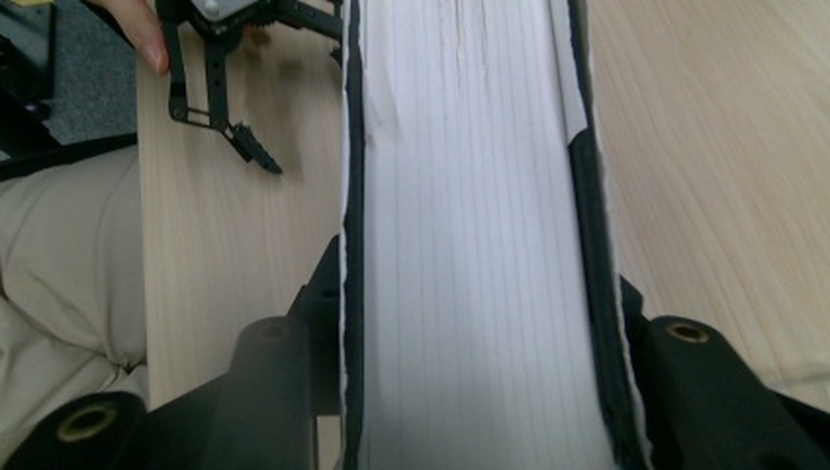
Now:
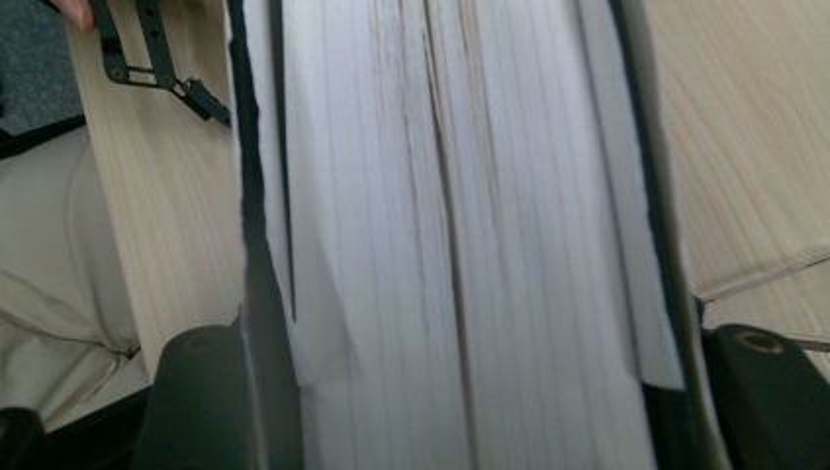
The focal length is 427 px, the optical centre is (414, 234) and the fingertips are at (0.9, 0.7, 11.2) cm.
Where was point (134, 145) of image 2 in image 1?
[177, 176]
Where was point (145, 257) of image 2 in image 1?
[167, 279]
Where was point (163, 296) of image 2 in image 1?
[177, 315]
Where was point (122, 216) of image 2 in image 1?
[153, 238]
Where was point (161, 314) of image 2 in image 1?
[172, 332]
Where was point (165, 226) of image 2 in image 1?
[191, 252]
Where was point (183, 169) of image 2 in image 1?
[217, 203]
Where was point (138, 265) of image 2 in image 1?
[159, 286]
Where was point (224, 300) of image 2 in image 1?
[234, 324]
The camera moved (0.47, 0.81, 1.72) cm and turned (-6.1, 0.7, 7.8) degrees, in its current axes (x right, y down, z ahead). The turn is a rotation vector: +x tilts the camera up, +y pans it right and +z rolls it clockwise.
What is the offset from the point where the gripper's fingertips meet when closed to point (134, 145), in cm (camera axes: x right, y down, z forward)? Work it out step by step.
Same point in image 1: (177, 176)
Lens distortion: small
Without the rotation = (177, 176) rotated by (6.1, -0.7, -7.8) degrees = (157, 163)
Parallax in x = 157 − 134 = 23 px
Pixels from centre = 157 − 414 = -257 px
Depth = (focal length × move right − pixels from centre × move ahead) ÷ parallax = (427 × 0.47 − (-257) × 1.72) ÷ 23 = (200.69 − (-442.04)) ÷ 23 = 642.73 ÷ 23 = 27.9 cm
Right of the camera ≈ -18.5 cm
Down from the camera ≈ -5.9 cm
Offset = (right, down, depth) − fingertips = (-18.5, -5.9, 27.9) − (0.9, 0.7, 11.2) = (-19.4, -6.6, 16.7) cm
Would closing now pinch that exact spot? no
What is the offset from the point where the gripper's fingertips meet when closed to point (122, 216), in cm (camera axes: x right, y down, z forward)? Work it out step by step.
Same point in image 1: (153, 238)
Lens distortion: small
Without the rotation = (153, 238) rotated by (6.1, -0.7, -7.8) degrees = (146, 229)
Parallax in x = 146 − 122 = 24 px
Pixels from centre = 146 − 414 = -268 px
Depth = (focal length × move right − pixels from centre × move ahead) ÷ parallax = (427 × 0.47 − (-268) × 1.72) ÷ 24 = (200.69 − (-460.96)) ÷ 24 = 661.65 ÷ 24 = 27.6 cm
Right of the camera ≈ -19.1 cm
Down from the camera ≈ -1.2 cm
Offset = (right, down, depth) − fingertips = (-19.1, -1.2, 27.6) − (0.9, 0.7, 11.2) = (-20.0, -1.9, 16.4) cm
Would closing now pinch that exact spot? no
